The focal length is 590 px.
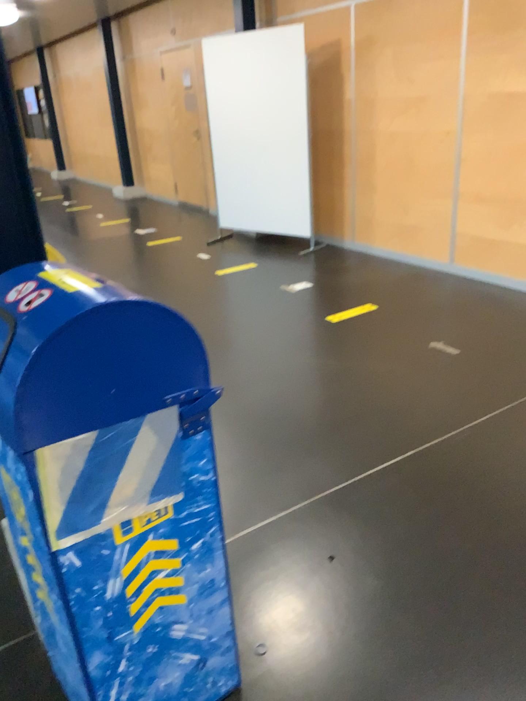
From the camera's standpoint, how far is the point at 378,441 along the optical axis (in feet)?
8.32

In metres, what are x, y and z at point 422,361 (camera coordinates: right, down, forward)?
(0.89, 0.10, 3.24)

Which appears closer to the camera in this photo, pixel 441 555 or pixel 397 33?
pixel 441 555

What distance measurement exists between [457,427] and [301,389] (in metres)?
0.80

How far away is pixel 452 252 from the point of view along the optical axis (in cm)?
463

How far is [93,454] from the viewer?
1.05 meters

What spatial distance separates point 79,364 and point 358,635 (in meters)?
1.16

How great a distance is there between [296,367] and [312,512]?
1.23m

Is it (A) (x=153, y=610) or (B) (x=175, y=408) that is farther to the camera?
(A) (x=153, y=610)

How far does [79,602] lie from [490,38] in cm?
420

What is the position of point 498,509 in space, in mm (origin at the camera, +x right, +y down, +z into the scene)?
(834, 587, 2061)

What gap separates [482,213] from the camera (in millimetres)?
4289

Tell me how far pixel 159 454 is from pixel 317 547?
1018 mm

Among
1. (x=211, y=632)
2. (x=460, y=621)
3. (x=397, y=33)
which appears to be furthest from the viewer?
(x=397, y=33)

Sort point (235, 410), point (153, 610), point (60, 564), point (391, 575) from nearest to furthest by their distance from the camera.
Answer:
point (60, 564)
point (153, 610)
point (391, 575)
point (235, 410)

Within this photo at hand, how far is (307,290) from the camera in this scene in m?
4.37

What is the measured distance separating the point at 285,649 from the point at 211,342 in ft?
7.55

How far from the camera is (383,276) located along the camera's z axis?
4.50 metres

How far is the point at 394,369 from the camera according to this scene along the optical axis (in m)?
3.17

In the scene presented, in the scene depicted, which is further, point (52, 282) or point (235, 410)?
point (235, 410)

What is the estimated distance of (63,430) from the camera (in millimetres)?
1003

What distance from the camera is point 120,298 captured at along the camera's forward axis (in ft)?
3.48

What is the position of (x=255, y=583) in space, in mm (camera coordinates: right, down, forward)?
(-22, 752, 1829)
